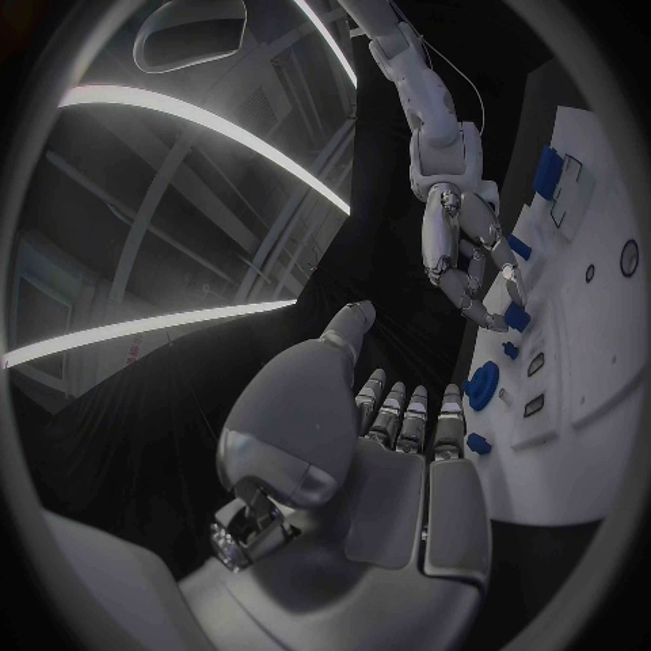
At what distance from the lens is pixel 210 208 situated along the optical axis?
1784mm

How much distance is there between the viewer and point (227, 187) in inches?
74.63

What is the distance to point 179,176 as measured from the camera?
1.336 m

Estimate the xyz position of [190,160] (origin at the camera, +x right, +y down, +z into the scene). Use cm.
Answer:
(-151.1, -146.2, 137.9)

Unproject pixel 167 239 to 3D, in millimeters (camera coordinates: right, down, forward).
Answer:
(-1848, -808, 1564)

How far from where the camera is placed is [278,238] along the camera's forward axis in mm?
2661

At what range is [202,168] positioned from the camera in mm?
1543

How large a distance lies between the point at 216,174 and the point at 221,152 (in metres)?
0.228

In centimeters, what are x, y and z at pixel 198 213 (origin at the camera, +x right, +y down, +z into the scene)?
(-152.3, -106.9, 171.2)

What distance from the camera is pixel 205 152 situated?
1.475 meters

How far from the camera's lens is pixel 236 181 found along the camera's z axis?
1.955 meters

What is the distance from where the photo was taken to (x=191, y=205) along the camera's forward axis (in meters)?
1.602

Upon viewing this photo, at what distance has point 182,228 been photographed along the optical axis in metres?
1.649
